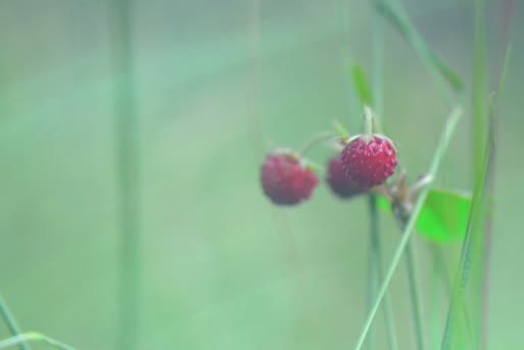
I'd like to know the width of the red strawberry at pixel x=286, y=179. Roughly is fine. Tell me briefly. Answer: Probably around 11 mm.
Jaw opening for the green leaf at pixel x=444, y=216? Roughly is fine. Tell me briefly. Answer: Roughly 11 mm.
